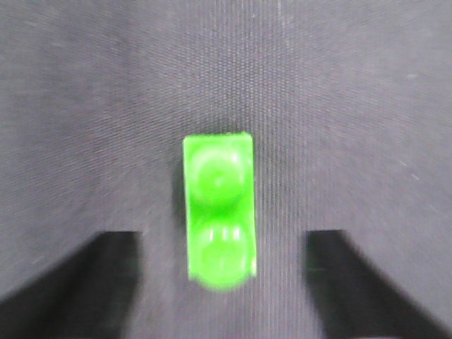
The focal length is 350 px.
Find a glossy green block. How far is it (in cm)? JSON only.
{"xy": [219, 164], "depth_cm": 14.1}
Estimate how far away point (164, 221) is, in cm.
18.3
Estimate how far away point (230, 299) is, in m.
0.187
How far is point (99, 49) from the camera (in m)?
0.176
